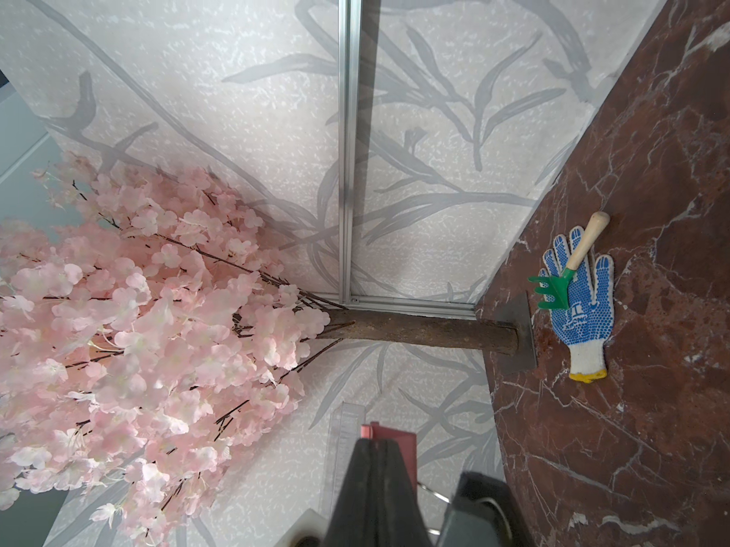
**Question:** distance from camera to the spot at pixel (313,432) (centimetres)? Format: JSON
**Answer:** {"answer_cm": 76.2}

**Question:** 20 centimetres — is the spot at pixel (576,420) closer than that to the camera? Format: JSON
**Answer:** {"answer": false}

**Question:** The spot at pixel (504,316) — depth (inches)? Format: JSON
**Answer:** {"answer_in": 27.7}

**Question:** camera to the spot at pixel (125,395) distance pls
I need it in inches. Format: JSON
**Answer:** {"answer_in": 11.6}

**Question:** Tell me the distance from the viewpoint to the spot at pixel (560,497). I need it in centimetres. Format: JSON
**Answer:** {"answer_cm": 48.3}

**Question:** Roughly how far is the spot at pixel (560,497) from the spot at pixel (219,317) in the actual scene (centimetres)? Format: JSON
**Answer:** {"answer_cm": 57.7}

